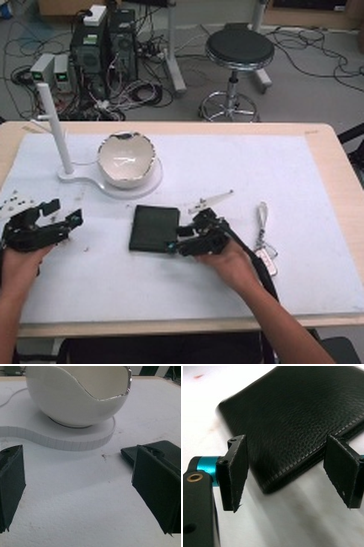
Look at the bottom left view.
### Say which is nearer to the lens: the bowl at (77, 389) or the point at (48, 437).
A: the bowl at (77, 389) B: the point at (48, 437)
A

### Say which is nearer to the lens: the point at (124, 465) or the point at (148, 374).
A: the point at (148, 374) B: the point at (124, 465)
B

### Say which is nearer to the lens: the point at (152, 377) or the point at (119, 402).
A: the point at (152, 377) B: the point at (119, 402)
B

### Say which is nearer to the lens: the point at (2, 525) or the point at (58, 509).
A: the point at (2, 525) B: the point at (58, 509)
A

